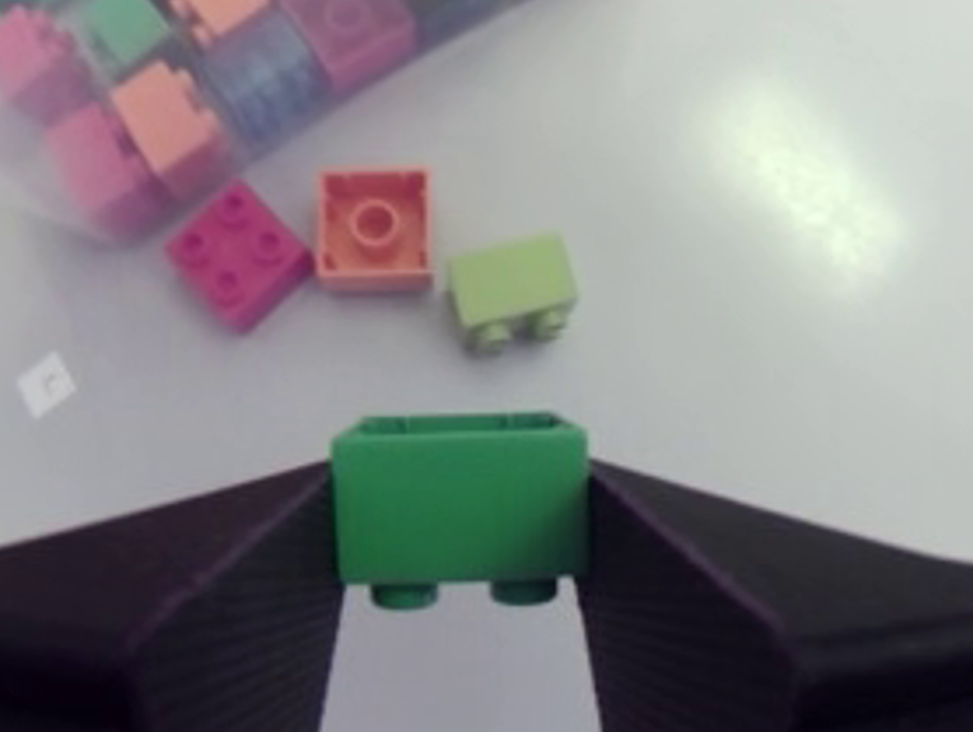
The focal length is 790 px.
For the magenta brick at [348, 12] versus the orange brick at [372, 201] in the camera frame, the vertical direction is up.
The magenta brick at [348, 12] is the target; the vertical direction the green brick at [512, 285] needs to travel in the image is up.
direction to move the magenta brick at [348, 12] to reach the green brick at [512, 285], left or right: right
